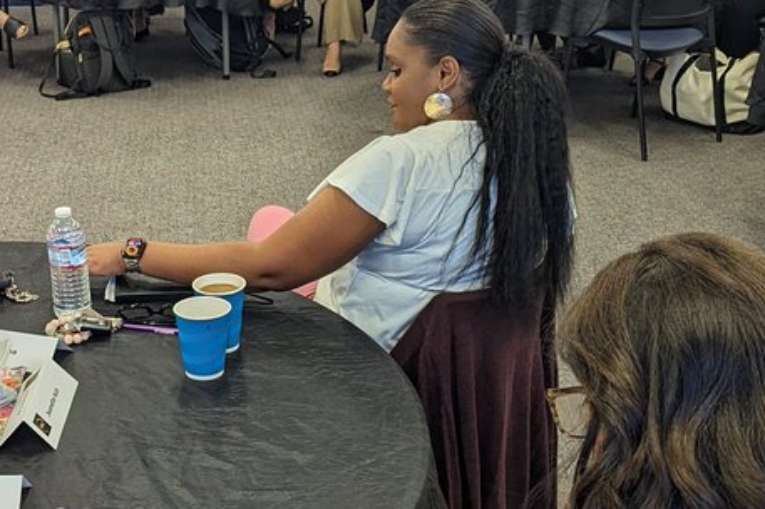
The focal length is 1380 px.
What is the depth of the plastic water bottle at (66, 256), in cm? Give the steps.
Edge pixels: (62, 205), (74, 316)
True size ≈ 17.6 cm
Apparent size = sqrt((74 - 62)^2 + (316 - 205)^2) = 112 px
Depth = focal length * true size / apparent size = 1380 * 17.6 / 112 = 216.9 cm
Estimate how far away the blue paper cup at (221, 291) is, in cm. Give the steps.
Edge pixels: (198, 277), (238, 351)
True size ≈ 13.1 cm
Apparent size = sqrt((238 - 198)^2 + (351 - 277)^2) = 84 px
Depth = focal length * true size / apparent size = 1380 * 13.1 / 84 = 215.2 cm
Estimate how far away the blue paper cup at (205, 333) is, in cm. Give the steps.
Edge pixels: (202, 295), (202, 382)
True size ≈ 12.6 cm
Apparent size = 382 - 295 = 87 px
Depth = focal length * true size / apparent size = 1380 * 12.6 / 87 = 199.9 cm
